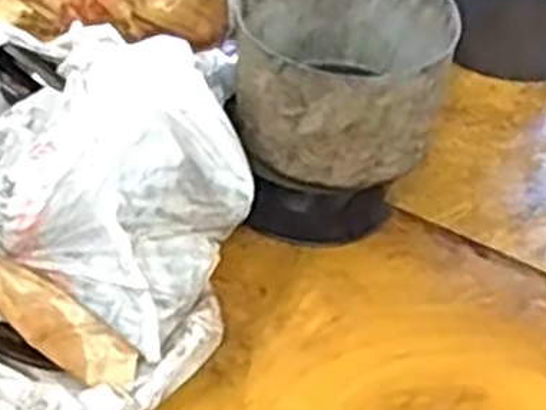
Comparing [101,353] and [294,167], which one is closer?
[101,353]

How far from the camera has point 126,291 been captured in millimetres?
1186

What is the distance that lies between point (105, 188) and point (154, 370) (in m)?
0.219

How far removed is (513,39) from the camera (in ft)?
5.695

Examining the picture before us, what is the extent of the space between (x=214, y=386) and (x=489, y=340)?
36.3 centimetres

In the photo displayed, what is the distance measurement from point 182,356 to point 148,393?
5.9cm

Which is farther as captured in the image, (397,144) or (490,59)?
(490,59)

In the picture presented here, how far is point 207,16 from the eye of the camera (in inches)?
54.40

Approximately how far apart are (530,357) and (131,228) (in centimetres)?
52.6

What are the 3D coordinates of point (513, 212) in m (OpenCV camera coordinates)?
(0.347, 0.011, 1.512)

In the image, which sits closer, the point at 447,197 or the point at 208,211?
the point at 208,211

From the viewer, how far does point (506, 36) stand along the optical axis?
1.738 m

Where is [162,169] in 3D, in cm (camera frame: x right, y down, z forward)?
(-13.3, -4.2, 121.8)

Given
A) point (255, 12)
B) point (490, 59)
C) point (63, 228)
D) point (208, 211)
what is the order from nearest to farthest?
point (63, 228) < point (208, 211) < point (255, 12) < point (490, 59)

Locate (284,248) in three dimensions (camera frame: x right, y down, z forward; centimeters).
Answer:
(1.5, 5.9, 138.9)

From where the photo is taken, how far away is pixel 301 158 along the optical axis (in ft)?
4.329

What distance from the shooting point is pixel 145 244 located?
1.198 metres

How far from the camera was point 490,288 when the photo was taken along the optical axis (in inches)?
54.90

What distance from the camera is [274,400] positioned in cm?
120.7

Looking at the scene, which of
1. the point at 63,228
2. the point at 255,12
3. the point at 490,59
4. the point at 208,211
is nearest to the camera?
the point at 63,228

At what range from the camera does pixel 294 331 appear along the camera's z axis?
128.7cm

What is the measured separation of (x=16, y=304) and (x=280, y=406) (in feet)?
1.075

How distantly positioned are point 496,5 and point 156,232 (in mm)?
823
